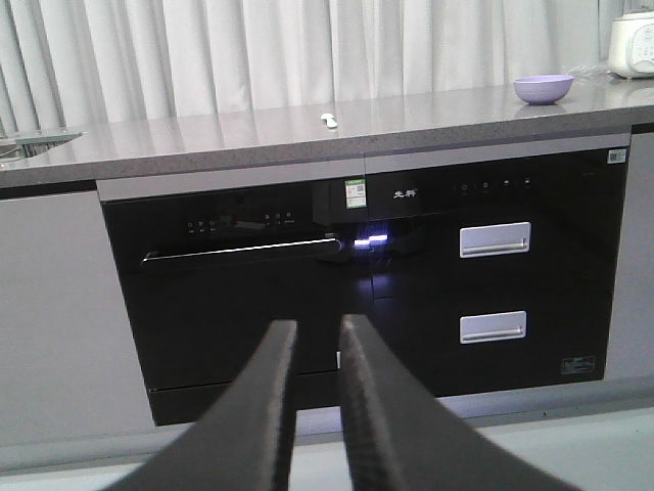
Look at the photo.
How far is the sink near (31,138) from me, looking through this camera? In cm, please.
157.1 cm.
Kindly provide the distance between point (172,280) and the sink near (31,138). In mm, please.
767 mm.
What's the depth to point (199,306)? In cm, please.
121.6 cm.
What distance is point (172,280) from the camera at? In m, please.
1.189 m.
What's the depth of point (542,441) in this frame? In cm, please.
131.8 cm.
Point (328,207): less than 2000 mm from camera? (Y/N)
Y.
